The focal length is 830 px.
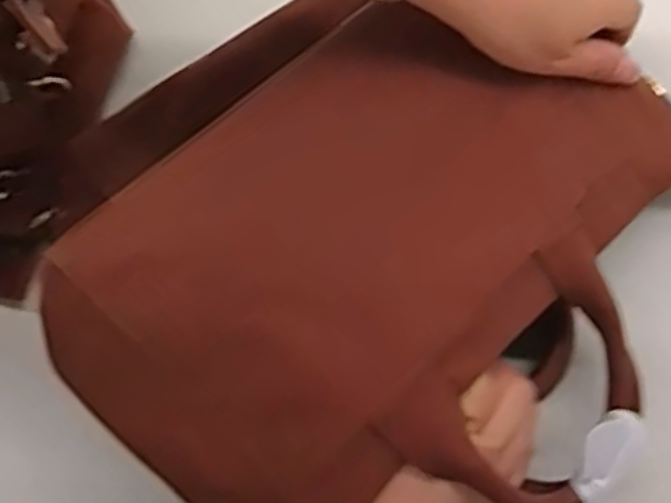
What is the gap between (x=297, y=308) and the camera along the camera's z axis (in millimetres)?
342

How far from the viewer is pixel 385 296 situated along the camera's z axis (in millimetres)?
347

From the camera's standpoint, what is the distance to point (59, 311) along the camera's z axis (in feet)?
1.199

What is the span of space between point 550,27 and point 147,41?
28.5 cm

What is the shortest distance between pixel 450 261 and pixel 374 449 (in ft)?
0.272

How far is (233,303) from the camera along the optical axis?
1.132 feet

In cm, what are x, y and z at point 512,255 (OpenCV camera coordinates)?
(7.9, 0.2, 36.7)

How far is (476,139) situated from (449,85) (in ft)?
0.093

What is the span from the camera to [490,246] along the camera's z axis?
364mm

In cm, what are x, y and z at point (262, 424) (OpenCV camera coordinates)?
(-2.7, 6.8, 35.0)

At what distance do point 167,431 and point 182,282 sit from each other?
6.3cm

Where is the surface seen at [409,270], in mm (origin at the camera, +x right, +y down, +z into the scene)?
(32, 8, 351)

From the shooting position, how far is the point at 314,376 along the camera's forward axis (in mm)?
341

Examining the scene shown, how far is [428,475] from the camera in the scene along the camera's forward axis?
356 millimetres

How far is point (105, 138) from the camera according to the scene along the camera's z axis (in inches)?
18.08

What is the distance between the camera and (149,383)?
361 mm
